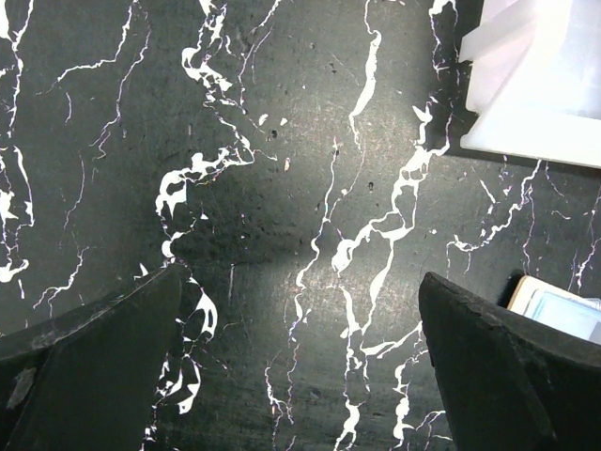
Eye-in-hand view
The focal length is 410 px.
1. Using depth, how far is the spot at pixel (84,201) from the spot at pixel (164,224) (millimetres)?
I'd say 46 mm.
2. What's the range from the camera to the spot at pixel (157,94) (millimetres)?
I'd say 225 mm.
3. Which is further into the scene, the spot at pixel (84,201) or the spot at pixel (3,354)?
The spot at pixel (84,201), I'd say.
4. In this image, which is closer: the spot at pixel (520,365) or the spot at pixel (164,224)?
That's the spot at pixel (520,365).
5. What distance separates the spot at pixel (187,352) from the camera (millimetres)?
Approximately 246 mm.
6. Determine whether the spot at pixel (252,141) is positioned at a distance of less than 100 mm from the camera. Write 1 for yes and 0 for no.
0
